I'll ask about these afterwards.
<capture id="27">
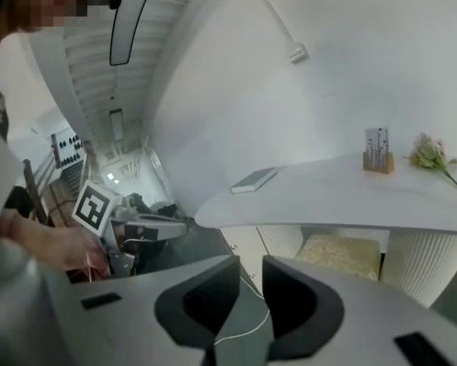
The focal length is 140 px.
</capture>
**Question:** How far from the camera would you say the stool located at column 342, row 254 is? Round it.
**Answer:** Approx. 0.4m

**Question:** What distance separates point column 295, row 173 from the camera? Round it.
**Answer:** Approx. 0.6m

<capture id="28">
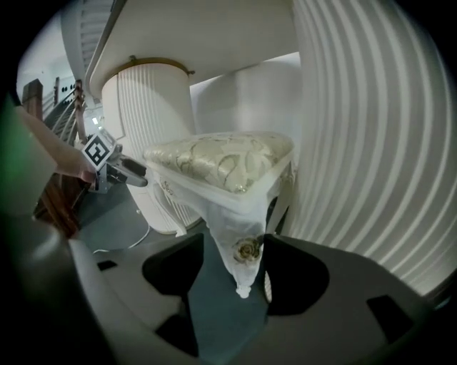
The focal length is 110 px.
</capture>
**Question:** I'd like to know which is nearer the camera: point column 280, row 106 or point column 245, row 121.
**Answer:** Point column 280, row 106

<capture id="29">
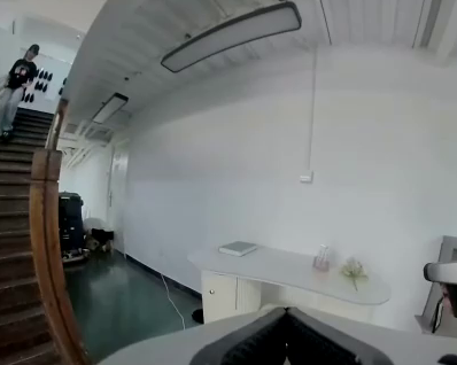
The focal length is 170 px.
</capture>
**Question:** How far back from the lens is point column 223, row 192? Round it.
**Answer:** Approx. 1.7m

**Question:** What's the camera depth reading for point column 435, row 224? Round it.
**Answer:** Approx. 0.6m

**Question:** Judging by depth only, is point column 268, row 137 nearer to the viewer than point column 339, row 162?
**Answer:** No

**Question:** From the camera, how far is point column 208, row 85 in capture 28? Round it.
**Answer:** Approx. 0.5m

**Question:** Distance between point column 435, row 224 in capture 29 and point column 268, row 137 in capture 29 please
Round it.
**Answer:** Approx. 1.5m

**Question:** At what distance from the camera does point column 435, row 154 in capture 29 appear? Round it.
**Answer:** Approx. 0.7m

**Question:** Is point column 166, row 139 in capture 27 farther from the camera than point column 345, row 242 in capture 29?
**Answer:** Yes

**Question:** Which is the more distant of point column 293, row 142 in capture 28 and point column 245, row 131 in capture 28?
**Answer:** Point column 245, row 131 in capture 28

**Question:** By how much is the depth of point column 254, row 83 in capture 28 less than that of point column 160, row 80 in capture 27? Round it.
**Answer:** 1.2m

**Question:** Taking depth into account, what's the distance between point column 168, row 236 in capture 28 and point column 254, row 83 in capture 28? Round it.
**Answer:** Approx. 0.8m

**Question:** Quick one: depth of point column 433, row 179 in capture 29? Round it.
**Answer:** Approx. 0.6m

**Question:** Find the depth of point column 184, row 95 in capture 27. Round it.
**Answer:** Approx. 1.3m

